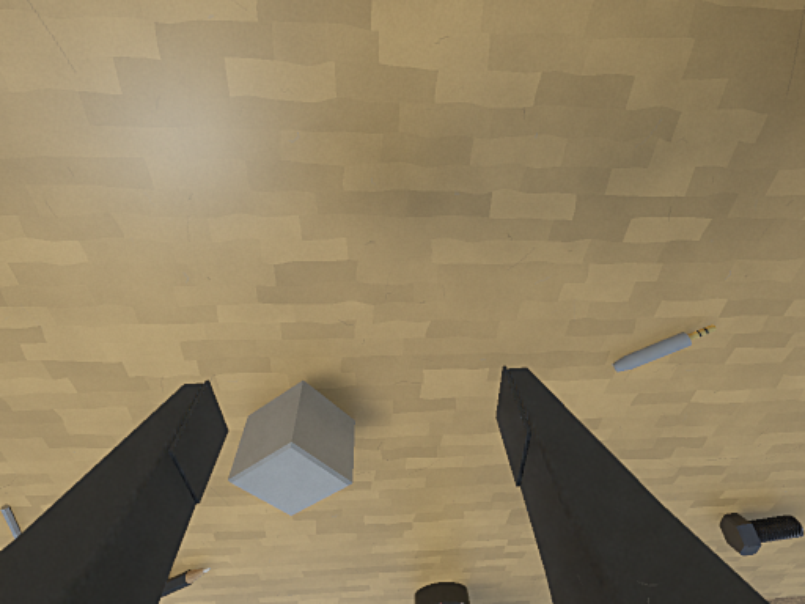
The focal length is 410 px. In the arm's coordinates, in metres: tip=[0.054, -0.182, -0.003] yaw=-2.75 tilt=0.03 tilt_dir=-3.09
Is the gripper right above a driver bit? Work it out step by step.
Driver bit: at (11, 521)
Going straight down, the gripper lands at: (363, 245)
Gap right in the picture ≈ -0.238 m
Gap up in the picture ≈ -0.178 m
Picture right, in the arm's axes = (cos(yaw), sin(yaw)) = (cos(-2.75), sin(-2.75)) = (-0.924, -0.382)
Picture up, in the arm's axes = (-sin(yaw), cos(yaw)) = (0.382, -0.924)
Move = gap right × picture right + gap up × picture up = -0.238 × (-0.924, -0.382) + (-0.178) × (0.382, -0.924) = (0.152, 0.255) m
Target = tip + move = (0.054, -0.182) + (0.152, 0.255) = (0.206, 0.073) m
Distance to move = √(0.152² + 0.255²) = 0.297 m
Lined up (within 0.02 m)? 0.297 ≥ 0.02, so no
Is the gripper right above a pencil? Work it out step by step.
Pencil: at (183, 581)
Going straight down, the gripper lands at: (363, 245)
Gap right in the picture ≈ -0.155 m
Gap up in the picture ≈ -0.264 m
Picture right, in the arm's axes = (cos(yaw), sin(yaw)) = (cos(-2.75), sin(-2.75)) = (-0.924, -0.382)
Picture up, in the arm's axes = (-sin(yaw), cos(yaw)) = (0.382, -0.924)
Move = gap right × picture right + gap up × picture up = -0.155 × (-0.924, -0.382) + (-0.264) × (0.382, -0.924) = (0.042, 0.303) m
Target = tip + move = (0.054, -0.182) + (0.042, 0.303) = (0.096, 0.121) m
Distance to move = √(0.042² + 0.303²) = 0.306 m
Lined up (within 0.02 m)? 0.306 ≥ 0.02, so no
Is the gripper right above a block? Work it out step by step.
Block: at (296, 450)
Going straight down, the gripper lands at: (363, 245)
Gap right in the picture ≈ -0.036 m
Gap up in the picture ≈ -0.079 m
Picture right, in the arm's axes = (cos(yaw), sin(yaw)) = (cos(-2.75), sin(-2.75)) = (-0.924, -0.382)
Picture up, in the arm's axes = (-sin(yaw), cos(yaw)) = (0.382, -0.924)
Move = gap right × picture right + gap up × picture up = -0.036 × (-0.924, -0.382) + (-0.079) × (0.382, -0.924) = (0.003, 0.087) m
Target = tip + move = (0.054, -0.182) + (0.003, 0.087) = (0.057, -0.095) m
Distance to move = √(0.003² + 0.087²) = 0.087 m
Lined up (within 0.02 m)? 0.087 ≥ 0.02, so no
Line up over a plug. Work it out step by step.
Plug: at (659, 349)
Going straight down, the gripper lands at: (363, 245)
Gap right in the picture ≈ 0.148 m
Gap up in the picture ≈ -0.066 m
Picture right, in the arm's axes = (cos(yaw), sin(yaw)) = (cos(-2.75), sin(-2.75)) = (-0.924, -0.382)
Picture up, in the arm's axes = (-sin(yaw), cos(yaw)) = (0.382, -0.924)
Move = gap right × picture right + gap up × picture up = 0.148 × (-0.924, -0.382) + (-0.066) × (0.382, -0.924) = (-0.162, 0.004) m
Target = tip + move = (0.054, -0.182) + (-0.162, 0.004) = (-0.108, -0.178) m
Distance to move = √((-0.162)² + 0.004²) = 0.162 m
Lined up before moving (within 0.02 m)? 0.162 ≥ 0.02, so no
